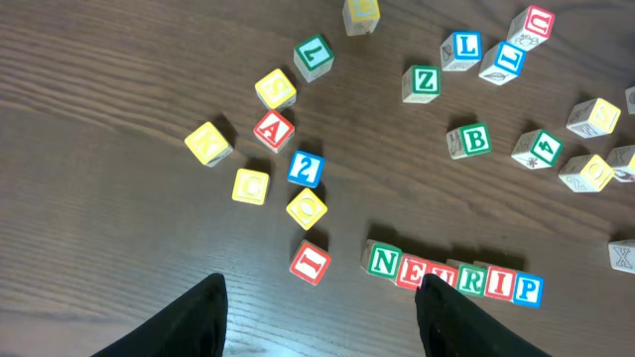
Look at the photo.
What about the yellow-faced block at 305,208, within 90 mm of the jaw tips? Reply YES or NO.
NO
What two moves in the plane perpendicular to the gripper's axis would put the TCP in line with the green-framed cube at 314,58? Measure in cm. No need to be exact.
To center the green-framed cube at 314,58 on the tool axis, the gripper moves 1 cm to the left and 4 cm up.
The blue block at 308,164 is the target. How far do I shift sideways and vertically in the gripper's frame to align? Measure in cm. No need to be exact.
Aligning the claw with the blue block at 308,164 in the gripper's own frame takes 1 cm to the left and 5 cm down.
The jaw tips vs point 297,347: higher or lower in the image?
The jaw tips are higher in the image.
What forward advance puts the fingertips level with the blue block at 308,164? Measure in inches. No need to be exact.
Depth-wise, along the approach, the blue block at 308,164 lies in front of the fingers by 8 in.
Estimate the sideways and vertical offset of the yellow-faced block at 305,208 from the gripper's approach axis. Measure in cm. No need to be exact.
Aligning the claw with the yellow-faced block at 305,208 in the gripper's frame takes 1 cm to the left and 9 cm down.
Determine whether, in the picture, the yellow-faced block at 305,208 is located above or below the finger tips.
In the picture, the yellow-faced block at 305,208 is above the finger tips.
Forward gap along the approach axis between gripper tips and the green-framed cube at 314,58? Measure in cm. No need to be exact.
The along-axis distance from the fingertips to the green-framed cube at 314,58 works out to 27 cm.
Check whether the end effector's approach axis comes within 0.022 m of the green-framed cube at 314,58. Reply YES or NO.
NO
